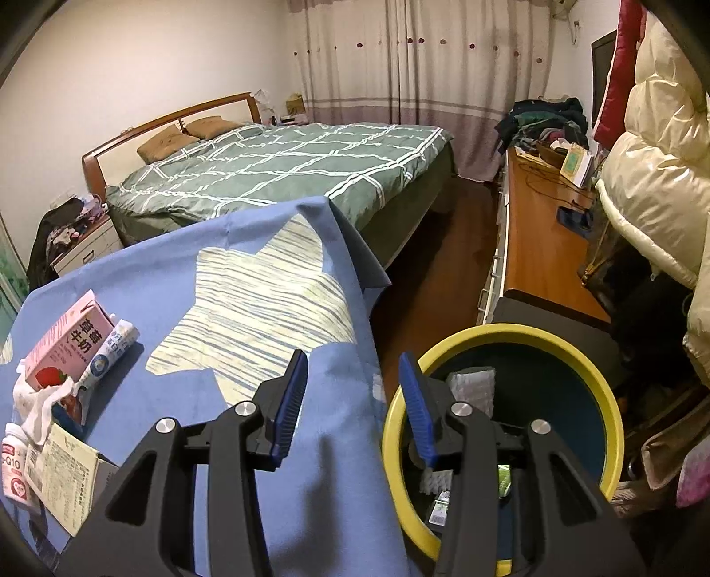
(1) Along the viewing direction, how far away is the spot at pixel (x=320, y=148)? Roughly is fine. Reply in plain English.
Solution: The depth of the spot at pixel (x=320, y=148) is 133 centimeters.
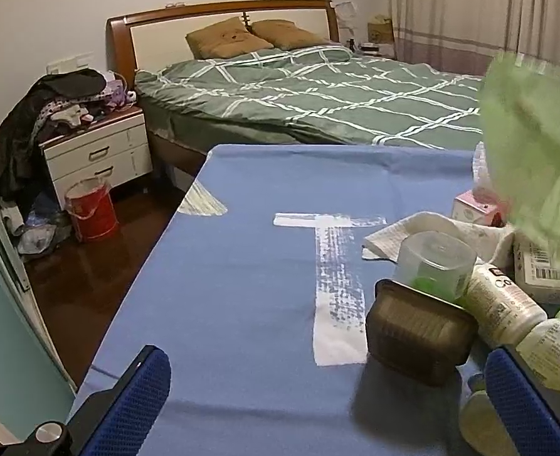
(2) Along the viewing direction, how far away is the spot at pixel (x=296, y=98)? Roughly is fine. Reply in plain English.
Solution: The depth of the spot at pixel (x=296, y=98) is 157 centimeters.
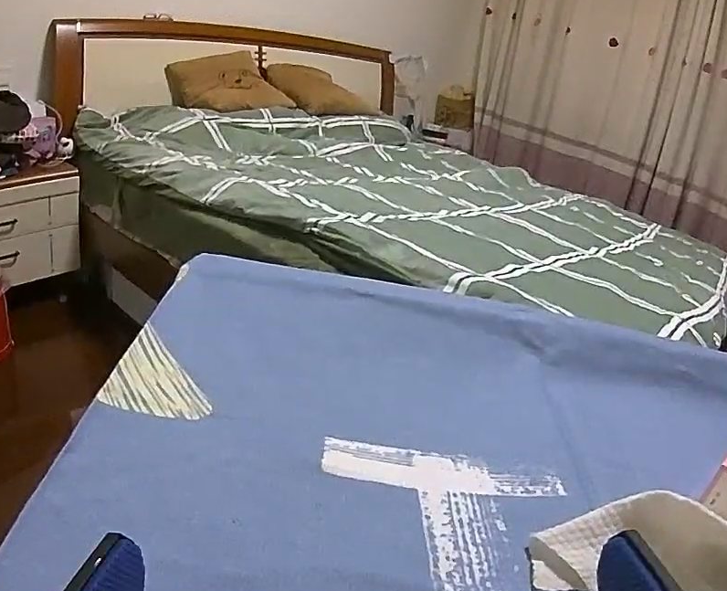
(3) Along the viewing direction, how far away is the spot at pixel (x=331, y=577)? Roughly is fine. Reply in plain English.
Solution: The depth of the spot at pixel (x=331, y=577) is 19 centimeters.
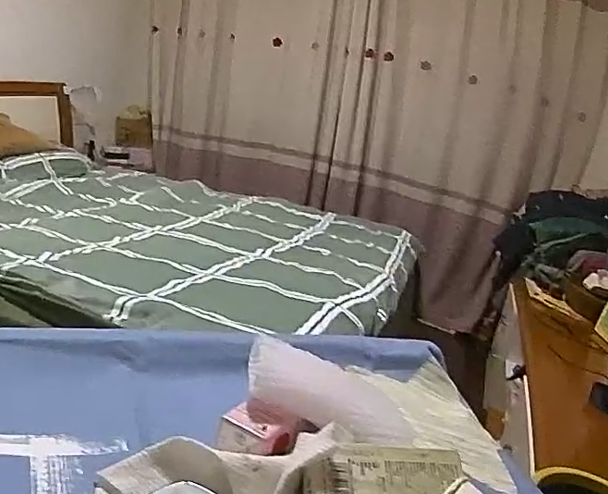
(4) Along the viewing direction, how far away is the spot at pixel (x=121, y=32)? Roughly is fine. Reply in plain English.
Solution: The depth of the spot at pixel (x=121, y=32) is 352 centimeters.
